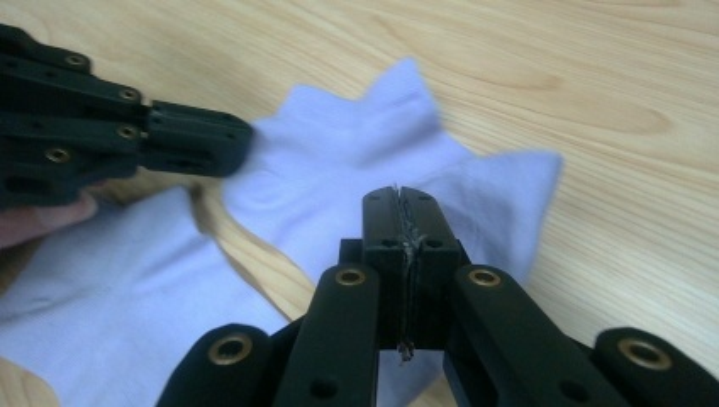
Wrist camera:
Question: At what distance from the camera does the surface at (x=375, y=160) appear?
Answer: 15.4 centimetres

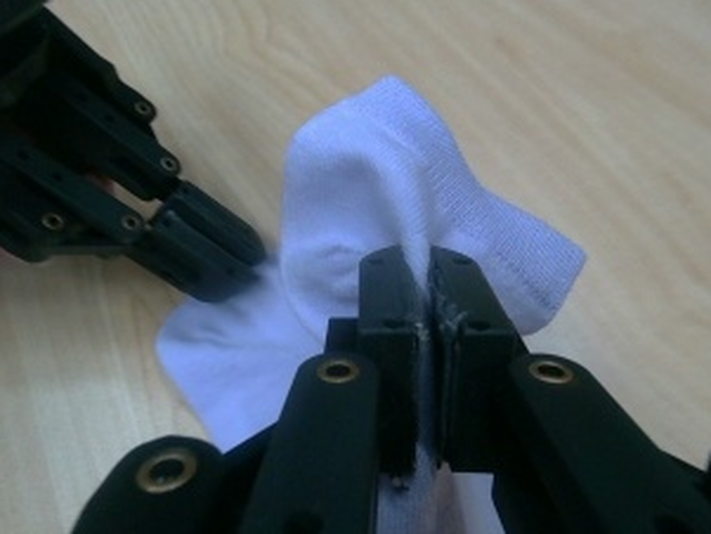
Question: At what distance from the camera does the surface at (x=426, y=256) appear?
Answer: 9.8 centimetres

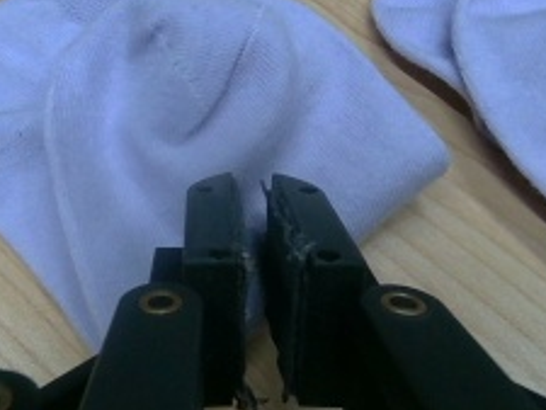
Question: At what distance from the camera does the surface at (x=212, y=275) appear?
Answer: 7.2 centimetres

